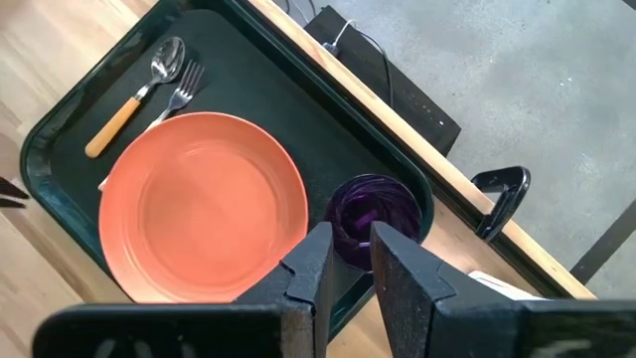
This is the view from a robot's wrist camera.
Input: the camera and the spoon at [147, 88] more than 8 inches apart?
Output: yep
Input: Tell me how far into the scene the surface at [58, 162] sits, measured from the camera. A rough figure will do.
Output: about 17 inches
Input: How far does the camera sit from the surface at [517, 289]? A rough figure will do.
Output: about 13 inches
Input: How far away does the surface at [553, 20] sit from the point where this was shot? A rough figure will do.
Output: about 51 inches
